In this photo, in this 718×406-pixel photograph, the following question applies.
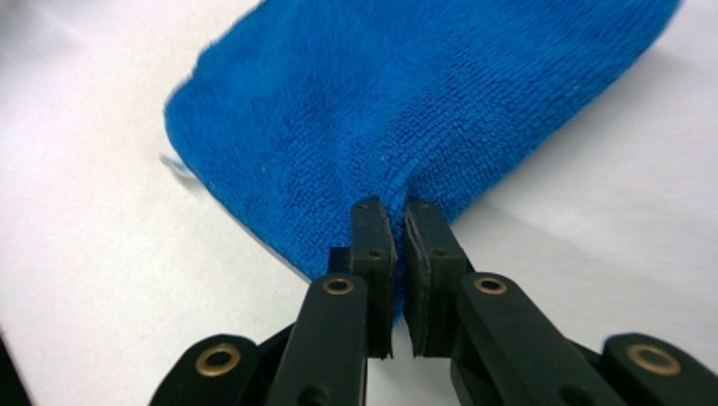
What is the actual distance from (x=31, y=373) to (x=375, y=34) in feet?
0.610

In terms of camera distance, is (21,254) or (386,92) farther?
(21,254)

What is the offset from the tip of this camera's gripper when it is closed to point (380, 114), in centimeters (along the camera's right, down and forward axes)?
(-0.2, -3.5, 0.6)

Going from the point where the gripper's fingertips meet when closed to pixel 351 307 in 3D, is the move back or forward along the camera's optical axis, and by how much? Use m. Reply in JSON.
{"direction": "back", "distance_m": 0.051}

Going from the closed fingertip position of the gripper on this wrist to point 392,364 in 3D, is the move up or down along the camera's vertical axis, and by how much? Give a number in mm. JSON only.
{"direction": "down", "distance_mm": 40}

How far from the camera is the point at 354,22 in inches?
5.90

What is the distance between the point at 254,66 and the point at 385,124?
0.083 metres

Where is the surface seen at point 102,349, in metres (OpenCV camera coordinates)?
(-0.096, 0.055, 0.137)

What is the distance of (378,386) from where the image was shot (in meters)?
0.108

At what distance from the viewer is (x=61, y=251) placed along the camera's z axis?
16.4 centimetres

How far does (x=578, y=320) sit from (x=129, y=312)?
154 mm

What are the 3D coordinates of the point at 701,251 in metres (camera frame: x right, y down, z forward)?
(0.093, 0.013, 0.099)

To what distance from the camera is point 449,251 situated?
73 millimetres

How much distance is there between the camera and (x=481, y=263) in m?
0.113

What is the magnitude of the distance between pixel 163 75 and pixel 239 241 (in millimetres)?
117

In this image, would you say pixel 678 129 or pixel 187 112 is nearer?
pixel 678 129

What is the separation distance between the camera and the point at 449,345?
0.245ft

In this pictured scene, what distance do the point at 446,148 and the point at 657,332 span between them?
0.237ft

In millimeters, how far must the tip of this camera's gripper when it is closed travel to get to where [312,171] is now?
31

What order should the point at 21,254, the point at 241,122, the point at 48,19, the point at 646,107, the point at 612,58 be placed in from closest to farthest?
the point at 612,58 < the point at 646,107 < the point at 241,122 < the point at 21,254 < the point at 48,19

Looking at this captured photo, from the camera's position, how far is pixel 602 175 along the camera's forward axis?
114mm

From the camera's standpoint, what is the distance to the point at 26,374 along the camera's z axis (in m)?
0.142

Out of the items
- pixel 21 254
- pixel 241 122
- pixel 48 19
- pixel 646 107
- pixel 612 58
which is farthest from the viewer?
pixel 48 19

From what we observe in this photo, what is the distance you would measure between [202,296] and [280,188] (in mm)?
51

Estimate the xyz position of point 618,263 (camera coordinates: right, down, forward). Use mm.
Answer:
(73, 17, 103)

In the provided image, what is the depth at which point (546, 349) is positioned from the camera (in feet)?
0.167

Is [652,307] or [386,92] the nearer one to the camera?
[652,307]
